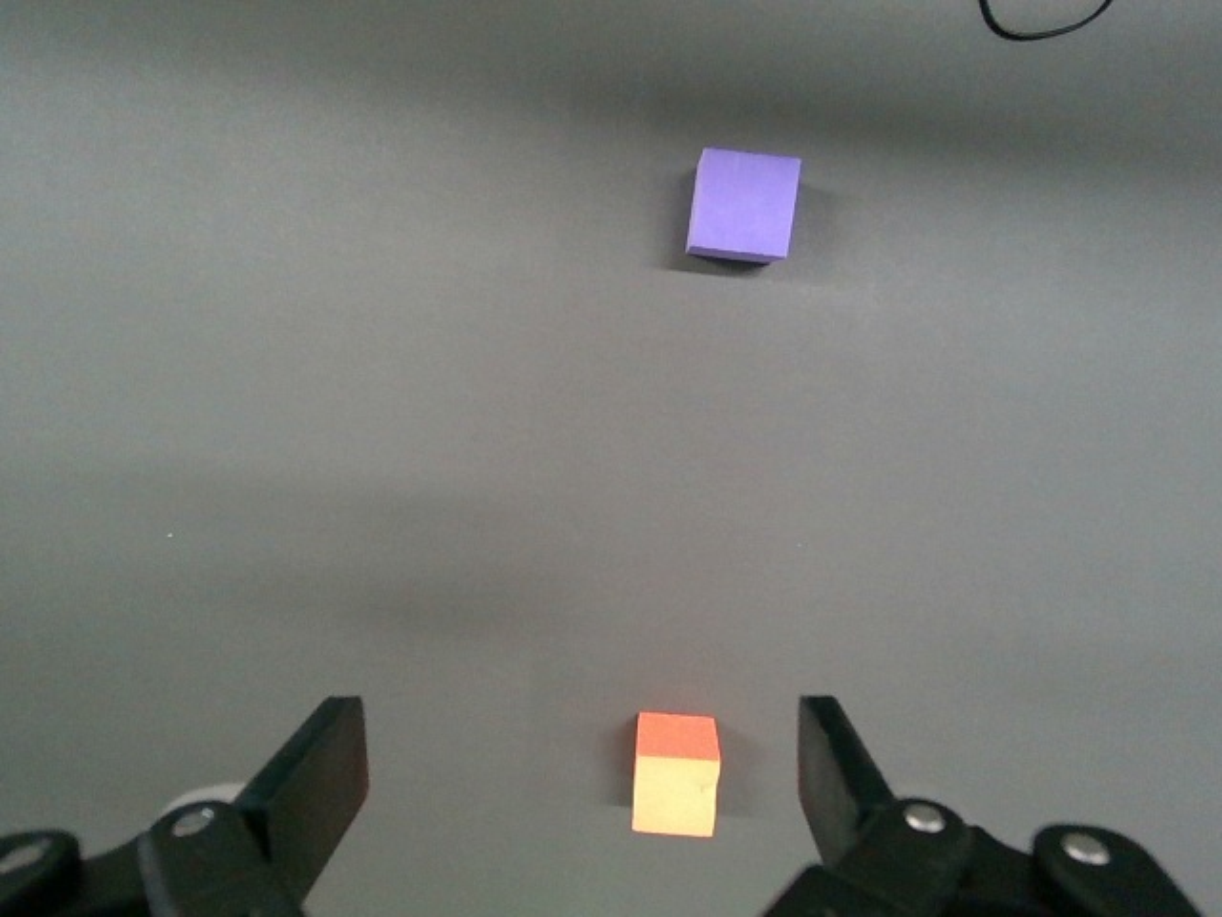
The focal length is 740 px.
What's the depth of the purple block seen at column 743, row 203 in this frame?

about 0.465 metres

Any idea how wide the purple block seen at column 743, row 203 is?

about 0.065 metres

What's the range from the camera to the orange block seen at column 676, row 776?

about 0.535 metres

